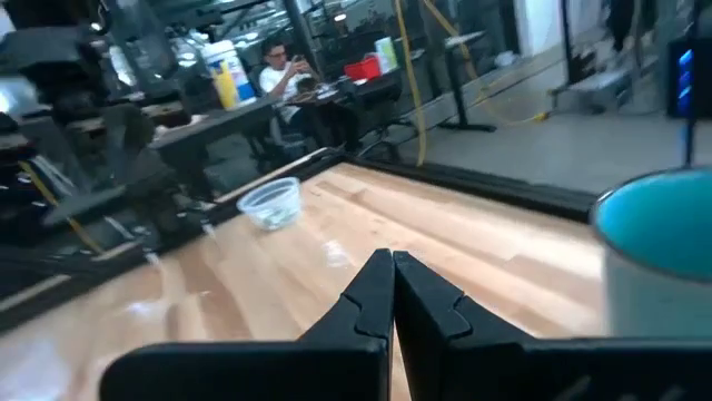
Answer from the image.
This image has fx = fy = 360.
- Euclidean distance to the teal mug from fingertips: 7.8 inches.
